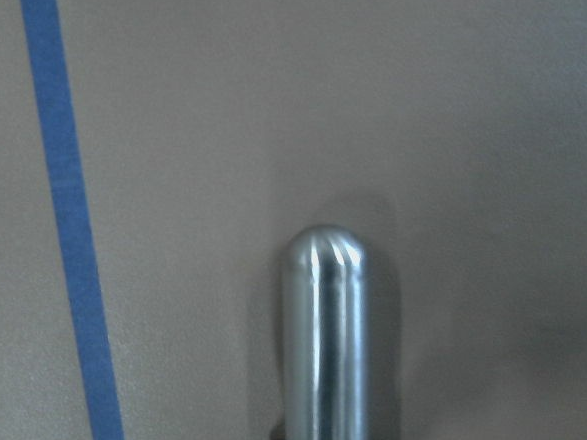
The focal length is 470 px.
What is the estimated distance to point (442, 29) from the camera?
13.4 cm

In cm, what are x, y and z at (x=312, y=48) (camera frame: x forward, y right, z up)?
(13.4, 0.5, 4.9)

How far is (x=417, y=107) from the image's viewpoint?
0.138 meters

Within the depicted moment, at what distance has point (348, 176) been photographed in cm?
14.0

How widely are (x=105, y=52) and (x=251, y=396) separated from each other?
0.373 feet

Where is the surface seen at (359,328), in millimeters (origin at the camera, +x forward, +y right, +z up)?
(137, 19, -32)

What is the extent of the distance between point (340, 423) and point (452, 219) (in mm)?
70

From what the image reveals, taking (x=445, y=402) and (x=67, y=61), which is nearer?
(x=67, y=61)

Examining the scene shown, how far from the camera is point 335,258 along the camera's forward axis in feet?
0.439

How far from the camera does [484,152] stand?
5.54 inches

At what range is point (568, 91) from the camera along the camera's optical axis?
0.138 m

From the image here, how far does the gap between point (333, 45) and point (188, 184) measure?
0.192 ft

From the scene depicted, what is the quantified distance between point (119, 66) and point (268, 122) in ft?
0.148

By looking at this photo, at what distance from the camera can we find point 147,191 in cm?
13.9

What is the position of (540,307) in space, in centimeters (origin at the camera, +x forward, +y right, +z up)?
(14.9, 7.9, -2.8)

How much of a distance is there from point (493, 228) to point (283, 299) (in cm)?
6.9

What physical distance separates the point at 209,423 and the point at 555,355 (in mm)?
116

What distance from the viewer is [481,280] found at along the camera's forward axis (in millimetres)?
147

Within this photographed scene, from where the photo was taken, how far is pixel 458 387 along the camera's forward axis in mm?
153
